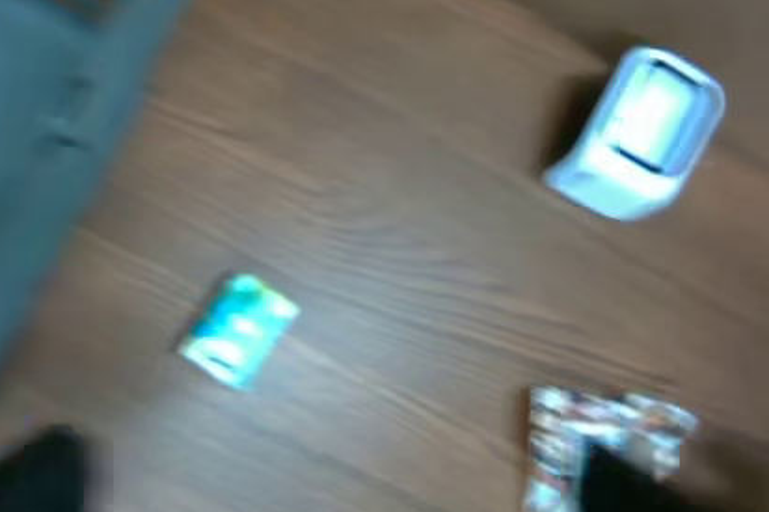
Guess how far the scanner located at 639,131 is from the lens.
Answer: 49.9 centimetres.
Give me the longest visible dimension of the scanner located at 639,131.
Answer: 14.2 centimetres.
